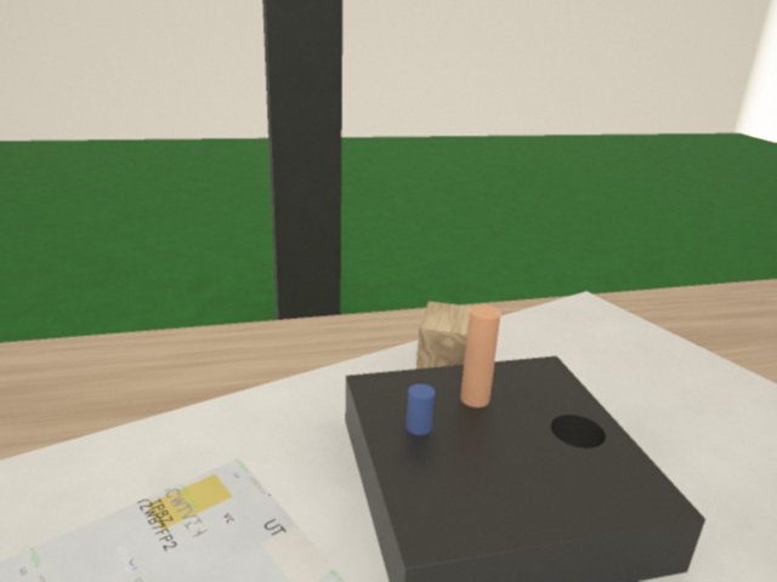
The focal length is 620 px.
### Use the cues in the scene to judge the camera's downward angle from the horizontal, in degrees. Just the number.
25

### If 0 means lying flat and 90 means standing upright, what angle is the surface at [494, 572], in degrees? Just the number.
90

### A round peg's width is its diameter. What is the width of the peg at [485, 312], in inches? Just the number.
0.7

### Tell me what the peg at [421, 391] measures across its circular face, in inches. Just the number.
0.6

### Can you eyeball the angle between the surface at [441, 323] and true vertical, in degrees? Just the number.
90

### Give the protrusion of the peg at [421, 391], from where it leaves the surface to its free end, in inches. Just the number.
1.0

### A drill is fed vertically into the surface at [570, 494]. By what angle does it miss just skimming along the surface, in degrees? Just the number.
90

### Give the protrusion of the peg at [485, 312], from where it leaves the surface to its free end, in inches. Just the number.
2.4

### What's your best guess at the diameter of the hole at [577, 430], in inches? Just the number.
1.2

